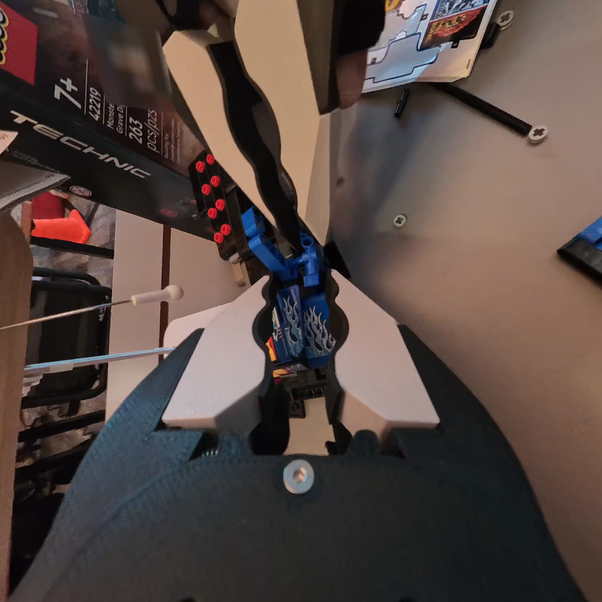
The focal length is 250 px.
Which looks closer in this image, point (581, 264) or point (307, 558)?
point (307, 558)

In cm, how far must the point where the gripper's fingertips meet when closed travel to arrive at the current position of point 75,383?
134.2

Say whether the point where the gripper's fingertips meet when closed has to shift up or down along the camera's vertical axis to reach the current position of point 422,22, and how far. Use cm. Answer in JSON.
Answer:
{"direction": "up", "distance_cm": 16.9}

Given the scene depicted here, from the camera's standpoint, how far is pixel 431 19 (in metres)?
0.16

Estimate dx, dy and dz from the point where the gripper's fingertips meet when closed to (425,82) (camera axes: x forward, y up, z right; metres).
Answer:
(0.016, 0.130, 0.083)

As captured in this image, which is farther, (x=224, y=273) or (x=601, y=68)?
(x=224, y=273)

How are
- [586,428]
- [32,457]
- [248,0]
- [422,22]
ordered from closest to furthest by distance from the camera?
[248,0] → [586,428] → [422,22] → [32,457]

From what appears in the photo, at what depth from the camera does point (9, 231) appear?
122 millimetres

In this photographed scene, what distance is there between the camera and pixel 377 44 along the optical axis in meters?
0.18

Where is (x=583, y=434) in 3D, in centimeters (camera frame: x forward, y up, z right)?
(11.9, -6.3, 13.3)

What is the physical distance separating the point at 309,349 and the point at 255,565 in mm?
101

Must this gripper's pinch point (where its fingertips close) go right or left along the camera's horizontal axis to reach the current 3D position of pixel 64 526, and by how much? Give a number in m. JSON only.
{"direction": "left", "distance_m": 0.043}

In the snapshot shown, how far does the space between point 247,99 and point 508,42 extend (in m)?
0.16

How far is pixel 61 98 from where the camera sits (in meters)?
0.13

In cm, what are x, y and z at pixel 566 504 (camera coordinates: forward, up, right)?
(12.1, -9.7, 12.7)

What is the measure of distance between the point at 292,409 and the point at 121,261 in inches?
15.01

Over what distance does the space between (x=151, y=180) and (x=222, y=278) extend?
11.1 centimetres

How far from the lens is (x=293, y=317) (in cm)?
13.5

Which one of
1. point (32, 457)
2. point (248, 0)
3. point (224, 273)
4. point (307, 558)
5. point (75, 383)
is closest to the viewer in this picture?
point (307, 558)

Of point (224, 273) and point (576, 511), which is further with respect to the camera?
point (224, 273)

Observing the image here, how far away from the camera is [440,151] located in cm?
16.1

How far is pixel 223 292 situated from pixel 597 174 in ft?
0.90

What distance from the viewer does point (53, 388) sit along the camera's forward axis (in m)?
0.99

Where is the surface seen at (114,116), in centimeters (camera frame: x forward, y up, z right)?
(15.0, 11.0, -11.1)

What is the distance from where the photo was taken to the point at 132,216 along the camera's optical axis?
1.311ft

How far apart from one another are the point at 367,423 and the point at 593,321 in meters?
0.14

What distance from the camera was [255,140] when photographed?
11.7cm
